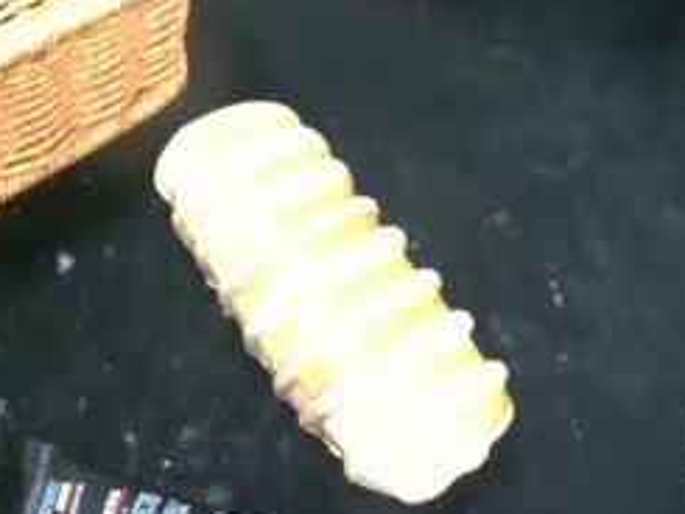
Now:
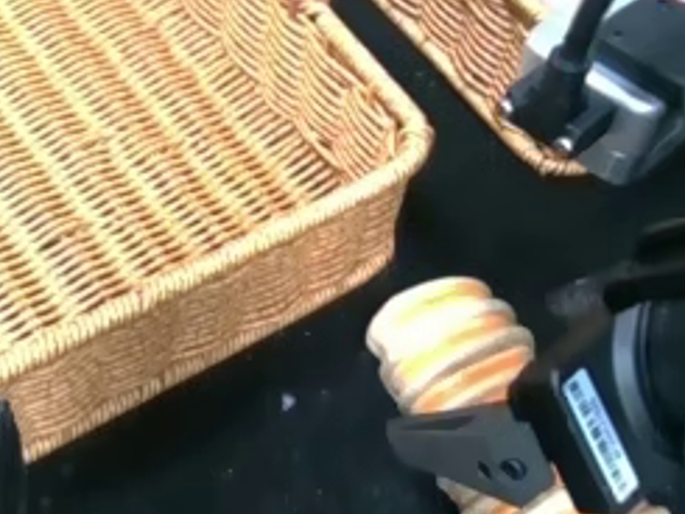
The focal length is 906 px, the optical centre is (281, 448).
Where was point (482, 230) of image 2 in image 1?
[291, 57]
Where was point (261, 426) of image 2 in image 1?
[33, 293]
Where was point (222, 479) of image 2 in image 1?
out of view
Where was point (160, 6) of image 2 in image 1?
out of view
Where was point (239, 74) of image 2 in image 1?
out of view
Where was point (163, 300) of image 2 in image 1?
out of view
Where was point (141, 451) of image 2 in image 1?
out of view
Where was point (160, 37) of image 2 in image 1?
out of view
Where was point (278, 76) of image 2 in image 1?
out of view
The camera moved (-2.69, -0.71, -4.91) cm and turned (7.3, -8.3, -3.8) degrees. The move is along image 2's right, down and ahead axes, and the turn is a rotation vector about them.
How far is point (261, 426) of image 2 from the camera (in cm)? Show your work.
Same point in image 1: (33, 293)
Lens distortion: small
With the camera's turn undone = (33, 293) rotated by (-7.3, 8.3, 3.8) degrees = (179, 402)
Parallax in x = 179 - 261 = -82 px
Pixels from centre = 179 - 281 = -102 px
Depth = (focal length * move right - pixels from centre * move ahead) / parallax = (906 * (-2.69) - (-102) * (-4.91)) / (-82) = (-2437.14 - 500.82) / (-82) = -2937.96 / (-82) = 35.8 cm
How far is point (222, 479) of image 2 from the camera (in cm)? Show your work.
Same point in image 1: out of view, so can't triangulate
Estimated depth ≈ 34.6 cm
